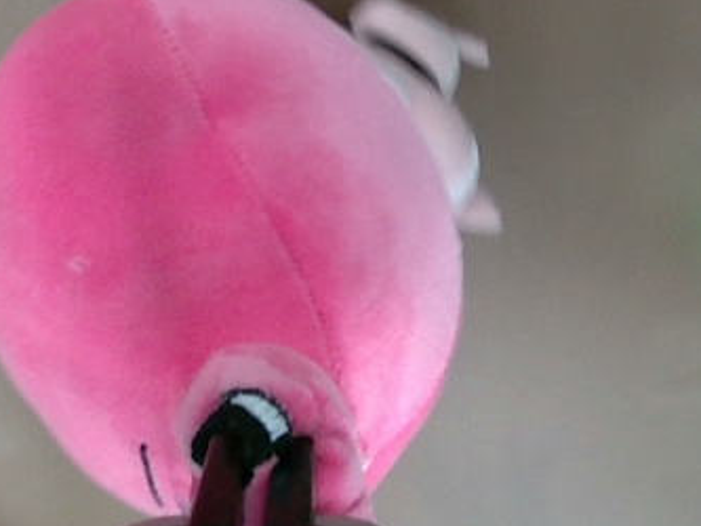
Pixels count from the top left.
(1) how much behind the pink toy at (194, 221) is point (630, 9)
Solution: 50.5 cm
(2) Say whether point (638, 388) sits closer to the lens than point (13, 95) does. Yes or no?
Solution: no
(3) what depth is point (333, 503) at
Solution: 15.6 cm
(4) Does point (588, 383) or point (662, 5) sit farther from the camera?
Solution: point (588, 383)
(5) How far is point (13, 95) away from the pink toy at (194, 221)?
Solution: 5.7 cm
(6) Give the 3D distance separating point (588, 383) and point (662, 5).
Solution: 51.3 cm
